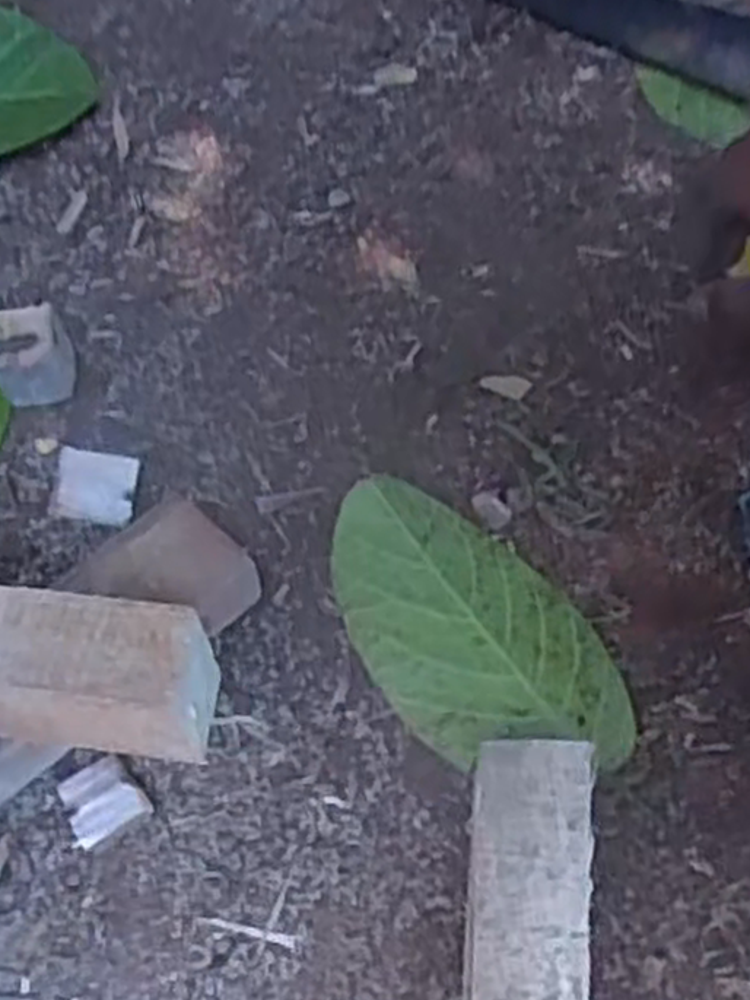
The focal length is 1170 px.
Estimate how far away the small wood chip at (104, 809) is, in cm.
46.5
